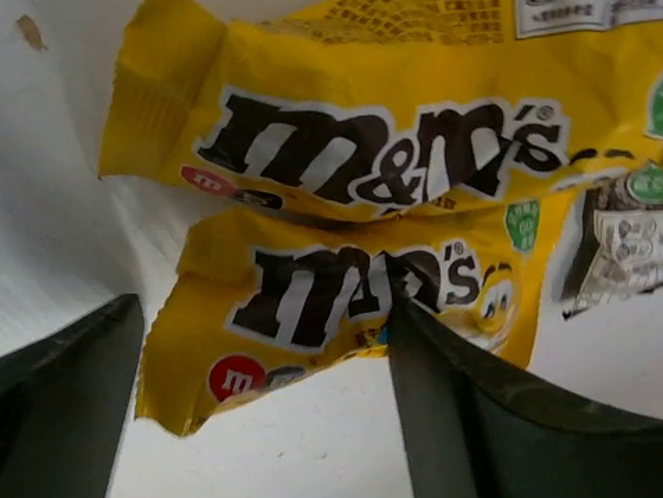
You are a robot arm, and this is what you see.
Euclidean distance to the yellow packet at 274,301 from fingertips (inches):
1.6
